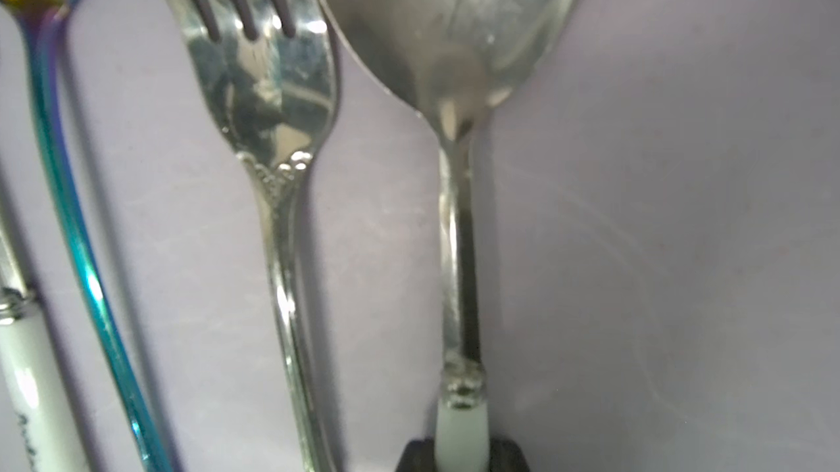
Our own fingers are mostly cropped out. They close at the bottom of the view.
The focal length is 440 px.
Relative to where the hand is now, is the ornate fork at (265, 71) left or right? Use a full sentence.
Answer:
Relative to the gripper, the ornate fork at (265, 71) is on the left.
Distance from the jaw tips to the ornate fork at (265, 71) along the approach axis? Use a full sentence.
Answer:
Counting only the direction the gripper points, the ornate fork at (265, 71) is ahead of the jaw tips by 0.017 m.
What is the up/down distance the TCP must travel in the tool frame to align with the ornate fork at (265, 71)? Use a full sentence.
Answer:
The up/down offset of the ornate fork at (265, 71) from the tool axis, in the gripper's own frame, is 0.074 m up.
